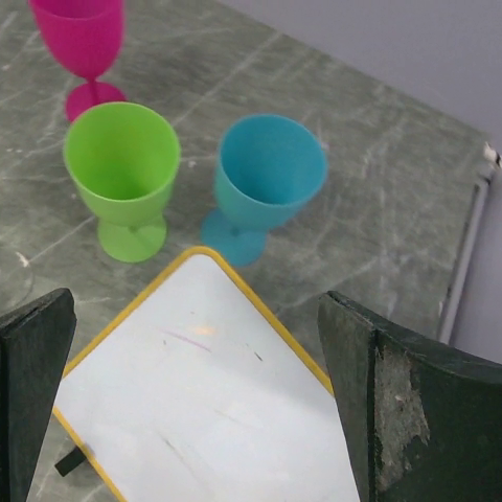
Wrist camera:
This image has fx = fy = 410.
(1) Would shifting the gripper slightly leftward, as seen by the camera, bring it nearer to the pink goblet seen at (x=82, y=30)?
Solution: yes
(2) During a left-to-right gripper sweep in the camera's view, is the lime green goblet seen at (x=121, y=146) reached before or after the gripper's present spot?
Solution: before
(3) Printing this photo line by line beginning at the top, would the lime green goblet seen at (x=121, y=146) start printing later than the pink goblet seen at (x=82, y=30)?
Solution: yes
